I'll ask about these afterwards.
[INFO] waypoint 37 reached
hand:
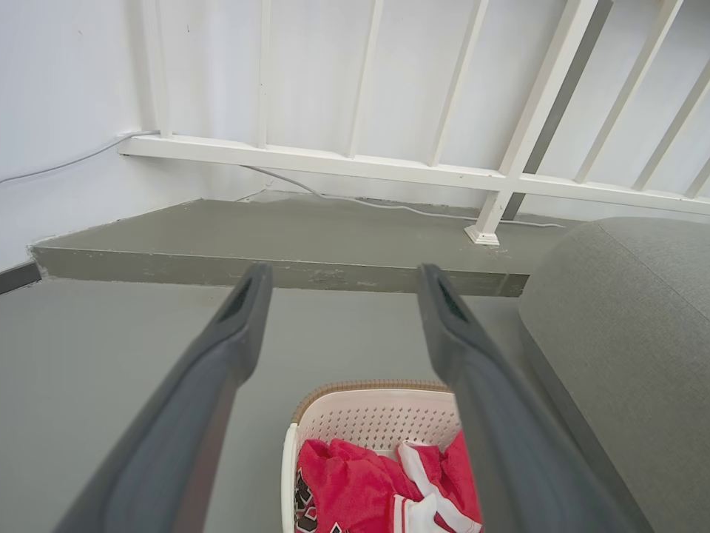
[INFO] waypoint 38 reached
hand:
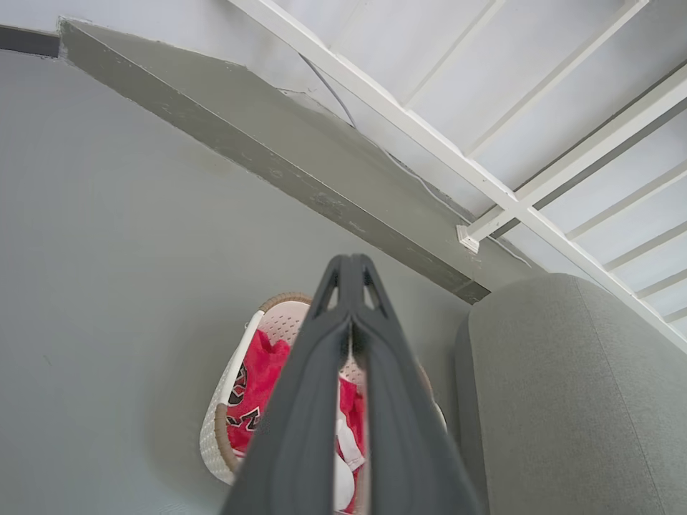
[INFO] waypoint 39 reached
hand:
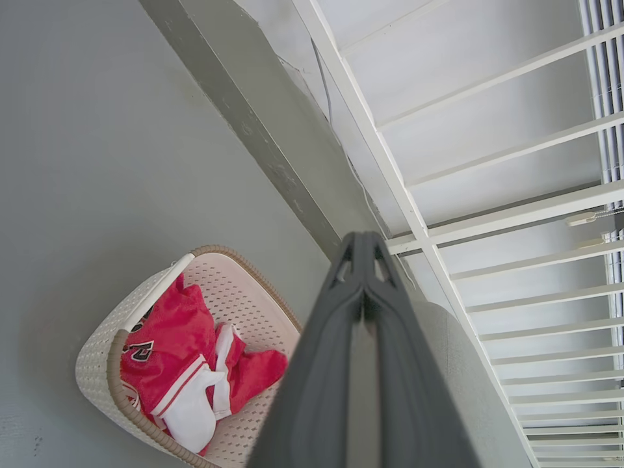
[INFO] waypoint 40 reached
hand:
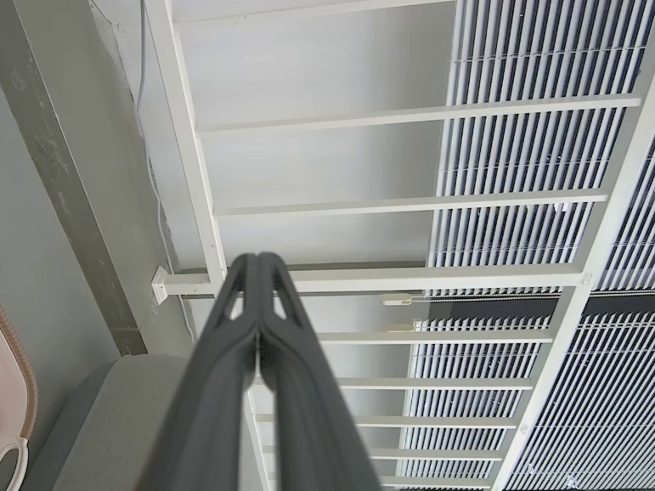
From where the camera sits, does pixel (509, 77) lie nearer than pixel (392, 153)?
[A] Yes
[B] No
A
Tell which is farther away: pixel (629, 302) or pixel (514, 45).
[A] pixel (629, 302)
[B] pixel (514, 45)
A
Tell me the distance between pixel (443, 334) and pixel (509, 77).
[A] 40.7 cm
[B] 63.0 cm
B
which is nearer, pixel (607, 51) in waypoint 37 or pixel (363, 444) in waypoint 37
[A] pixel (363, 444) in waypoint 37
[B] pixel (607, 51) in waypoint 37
A
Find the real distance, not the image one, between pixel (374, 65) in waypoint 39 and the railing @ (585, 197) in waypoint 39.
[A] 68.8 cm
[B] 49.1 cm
A
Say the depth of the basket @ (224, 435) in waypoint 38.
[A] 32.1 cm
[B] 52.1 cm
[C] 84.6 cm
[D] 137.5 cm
A
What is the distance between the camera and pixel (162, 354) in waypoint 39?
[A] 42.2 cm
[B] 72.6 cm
A
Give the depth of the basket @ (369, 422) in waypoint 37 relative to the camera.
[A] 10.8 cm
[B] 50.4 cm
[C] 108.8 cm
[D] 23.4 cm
B
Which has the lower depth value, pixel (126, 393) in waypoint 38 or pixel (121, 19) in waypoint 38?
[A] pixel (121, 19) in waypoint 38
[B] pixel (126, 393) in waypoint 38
B
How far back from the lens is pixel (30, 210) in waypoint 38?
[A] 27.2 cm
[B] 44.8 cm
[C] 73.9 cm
B
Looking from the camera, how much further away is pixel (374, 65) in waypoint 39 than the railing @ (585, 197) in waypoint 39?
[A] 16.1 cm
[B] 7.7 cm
A
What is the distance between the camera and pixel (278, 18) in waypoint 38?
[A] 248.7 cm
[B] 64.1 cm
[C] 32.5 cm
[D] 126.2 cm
B
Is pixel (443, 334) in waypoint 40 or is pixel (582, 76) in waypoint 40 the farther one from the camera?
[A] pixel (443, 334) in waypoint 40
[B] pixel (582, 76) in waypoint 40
A
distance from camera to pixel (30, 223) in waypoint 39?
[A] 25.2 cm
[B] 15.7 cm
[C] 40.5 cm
C
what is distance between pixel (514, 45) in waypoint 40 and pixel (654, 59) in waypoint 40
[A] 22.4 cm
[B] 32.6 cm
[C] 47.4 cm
A
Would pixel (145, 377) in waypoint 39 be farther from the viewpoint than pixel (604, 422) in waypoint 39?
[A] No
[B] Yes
A
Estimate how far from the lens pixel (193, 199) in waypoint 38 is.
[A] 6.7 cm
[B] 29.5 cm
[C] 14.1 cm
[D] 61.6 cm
D
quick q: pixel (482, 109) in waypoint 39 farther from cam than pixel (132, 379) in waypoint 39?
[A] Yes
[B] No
A
